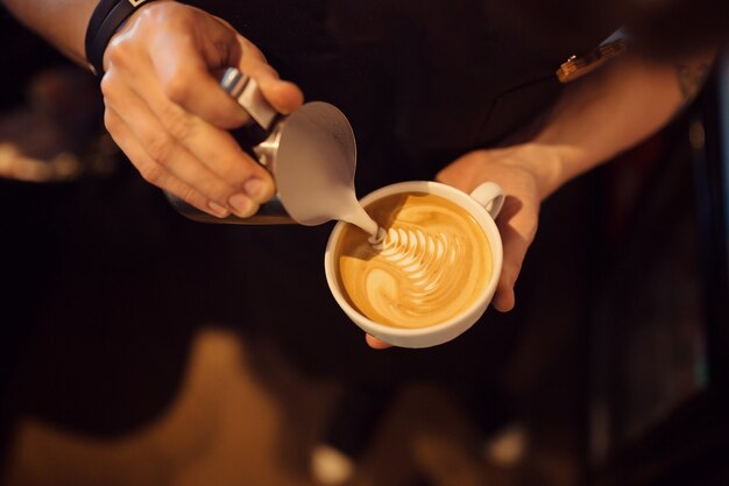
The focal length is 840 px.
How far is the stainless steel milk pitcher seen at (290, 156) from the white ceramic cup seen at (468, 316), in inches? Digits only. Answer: 5.7
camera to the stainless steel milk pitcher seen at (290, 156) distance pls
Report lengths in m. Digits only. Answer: 0.487
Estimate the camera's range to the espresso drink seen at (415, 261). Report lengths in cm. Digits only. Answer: 56.8
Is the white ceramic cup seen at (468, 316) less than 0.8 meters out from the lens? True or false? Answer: true
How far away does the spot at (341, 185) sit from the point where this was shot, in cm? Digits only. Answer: 53.7
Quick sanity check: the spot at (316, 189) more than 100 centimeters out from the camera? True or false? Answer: false
